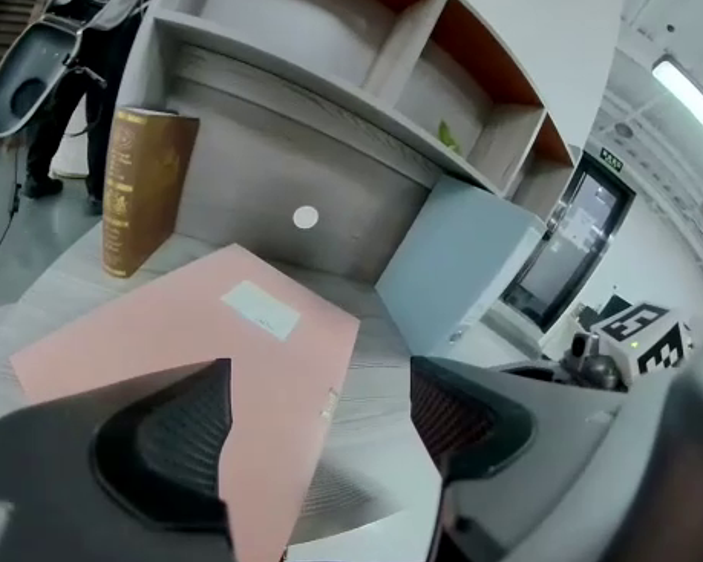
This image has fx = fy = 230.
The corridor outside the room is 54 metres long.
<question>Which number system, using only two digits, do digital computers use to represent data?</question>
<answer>The binary system</answer>
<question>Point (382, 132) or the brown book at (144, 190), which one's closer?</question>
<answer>The brown book at (144, 190).</answer>
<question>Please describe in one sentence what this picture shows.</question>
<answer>The picture shows a tilted view past two dark gripper fingers of a desk with shelves above it, holding a flat pink item, an upright brown book and a light blue box-like file, with a door in the background.</answer>
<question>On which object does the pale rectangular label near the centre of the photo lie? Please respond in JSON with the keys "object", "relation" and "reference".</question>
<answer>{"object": "pale rectangular label", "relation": "on", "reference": "flat pink folder-like item"}</answer>
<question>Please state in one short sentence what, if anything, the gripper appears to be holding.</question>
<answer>The gripper's jaws are open and do not appear to be holding anything.</answer>
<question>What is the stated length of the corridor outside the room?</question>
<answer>The corridor is stated to be 54 metres long.</answer>
